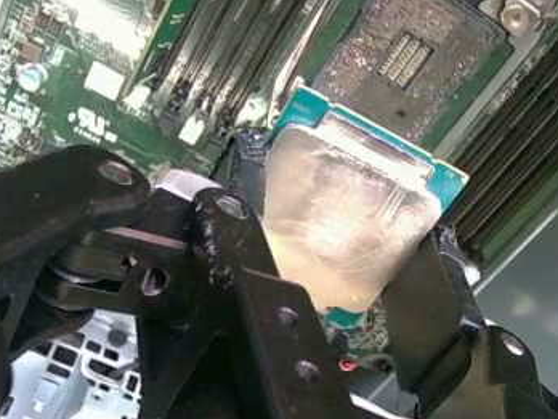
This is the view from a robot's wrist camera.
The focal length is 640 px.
The spot at pixel <379, 395> and the spot at pixel <74, 85>: which is further from the camera?
Answer: The spot at pixel <379, 395> is further away.
Compute the depth difference, the spot at pixel <380, 153> minus the spot at pixel <72, 291>. In cm, please.
Answer: Looks like 4.1 centimetres.
how far between the spot at pixel <380, 153> and the spot at pixel <385, 278>
In cm, please.
Answer: The distance is about 3.3 centimetres.
